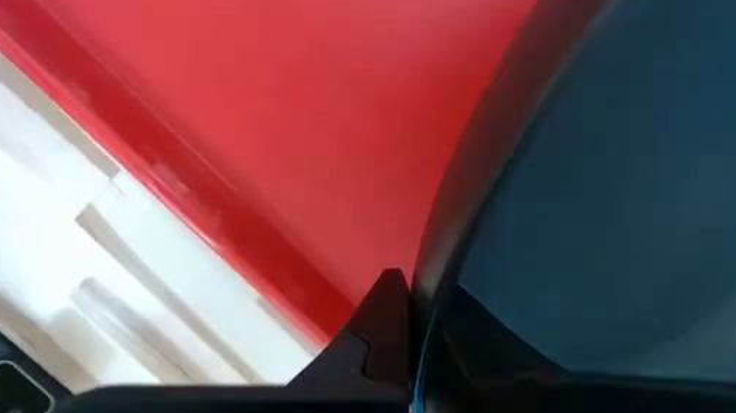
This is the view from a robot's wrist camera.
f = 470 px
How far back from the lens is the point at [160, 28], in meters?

about 0.194 m

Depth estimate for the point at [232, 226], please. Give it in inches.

about 8.3 in

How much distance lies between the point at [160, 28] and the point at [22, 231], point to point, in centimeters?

about 13.3 cm

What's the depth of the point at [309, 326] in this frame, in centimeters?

about 21.6 cm

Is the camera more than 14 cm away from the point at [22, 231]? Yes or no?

yes

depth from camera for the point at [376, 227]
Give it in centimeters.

about 22.4 cm

